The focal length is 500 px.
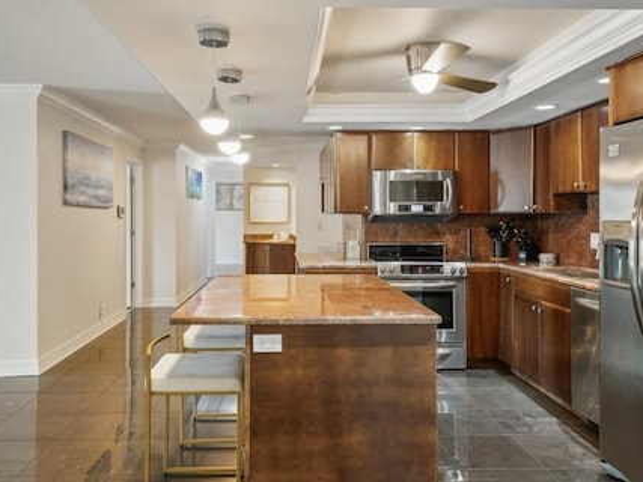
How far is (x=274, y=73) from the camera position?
301cm

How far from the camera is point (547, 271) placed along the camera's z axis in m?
3.89

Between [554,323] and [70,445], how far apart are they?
10.5 ft

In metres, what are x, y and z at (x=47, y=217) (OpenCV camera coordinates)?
(-2.30, -0.20, 4.13)

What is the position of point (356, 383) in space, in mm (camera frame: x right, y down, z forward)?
(140, 583, 2110)

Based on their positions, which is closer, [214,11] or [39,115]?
[214,11]

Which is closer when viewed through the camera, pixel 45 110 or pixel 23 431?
pixel 23 431

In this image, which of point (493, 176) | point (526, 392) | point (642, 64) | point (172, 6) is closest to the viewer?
point (172, 6)

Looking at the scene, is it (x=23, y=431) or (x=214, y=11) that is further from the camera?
(x=23, y=431)

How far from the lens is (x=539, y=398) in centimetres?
377

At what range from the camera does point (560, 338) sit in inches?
139

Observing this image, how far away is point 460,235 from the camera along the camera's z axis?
5139 millimetres

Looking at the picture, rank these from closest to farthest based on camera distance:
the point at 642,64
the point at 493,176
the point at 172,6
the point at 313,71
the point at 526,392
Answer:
the point at 172,6 < the point at 642,64 < the point at 313,71 < the point at 526,392 < the point at 493,176

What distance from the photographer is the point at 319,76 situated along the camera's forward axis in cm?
375

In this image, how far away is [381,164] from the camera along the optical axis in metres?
4.81

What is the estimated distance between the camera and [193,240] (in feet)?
26.9

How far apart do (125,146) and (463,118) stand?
400cm

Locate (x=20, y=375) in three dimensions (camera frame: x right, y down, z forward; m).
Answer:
(-2.41, 1.07, 4.00)

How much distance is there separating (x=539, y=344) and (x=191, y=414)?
253cm

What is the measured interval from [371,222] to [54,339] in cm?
312

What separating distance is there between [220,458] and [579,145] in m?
3.35

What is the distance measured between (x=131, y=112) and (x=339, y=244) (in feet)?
9.19

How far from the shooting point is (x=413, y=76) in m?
2.96
